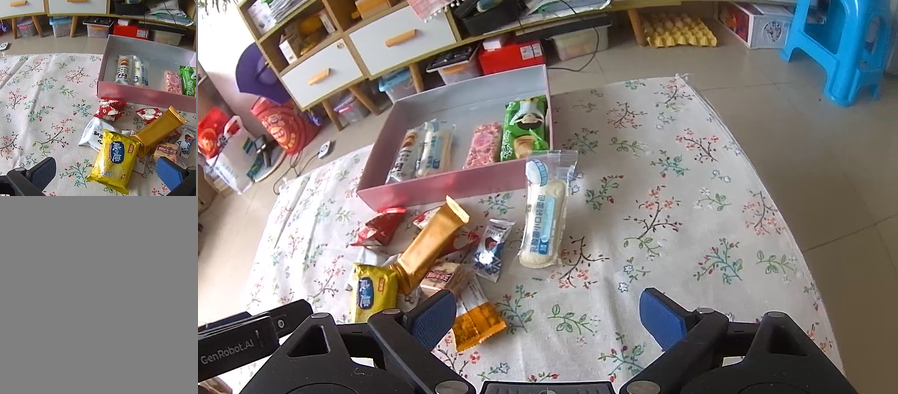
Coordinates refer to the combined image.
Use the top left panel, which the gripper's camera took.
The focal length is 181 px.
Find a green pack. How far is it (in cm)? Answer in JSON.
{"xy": [192, 82], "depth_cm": 35.8}
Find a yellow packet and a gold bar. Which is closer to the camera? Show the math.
Yellow packet: at (116, 158), depth ≈ 25.5 cm
Gold bar: at (158, 130), depth ≈ 28.8 cm
Compare the depths: 25.5 < 28.8
Closer: yellow packet
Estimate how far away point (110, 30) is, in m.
1.10
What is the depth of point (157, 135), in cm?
28.5
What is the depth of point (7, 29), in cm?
106.5
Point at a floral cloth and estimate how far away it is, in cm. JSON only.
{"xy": [22, 107], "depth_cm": 33.7}
